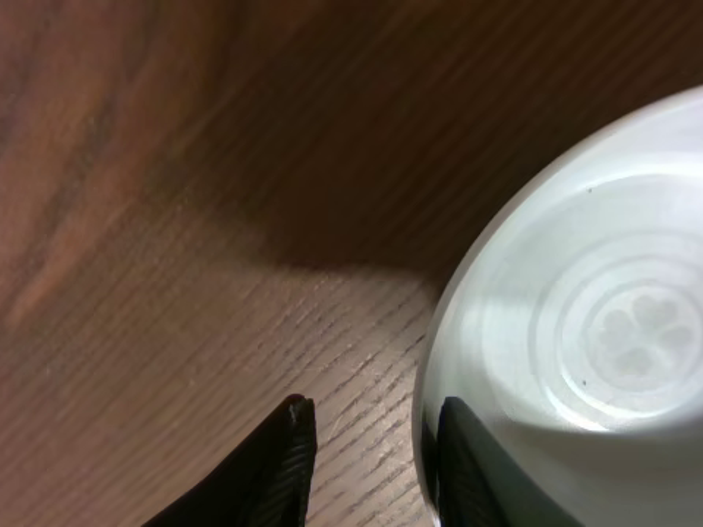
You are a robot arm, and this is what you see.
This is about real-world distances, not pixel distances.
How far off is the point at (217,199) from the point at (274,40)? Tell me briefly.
~4.5cm
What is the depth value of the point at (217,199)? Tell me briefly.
13.3cm, roughly.
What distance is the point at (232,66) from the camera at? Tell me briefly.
About 12.5cm from the camera.
